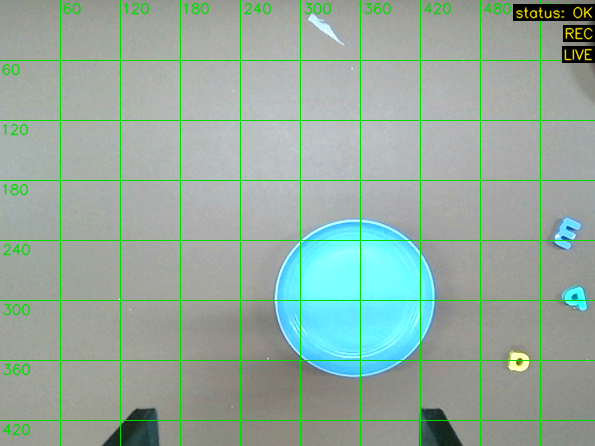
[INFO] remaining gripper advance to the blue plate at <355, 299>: 40cm
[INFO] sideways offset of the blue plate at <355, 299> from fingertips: 6cm to the right
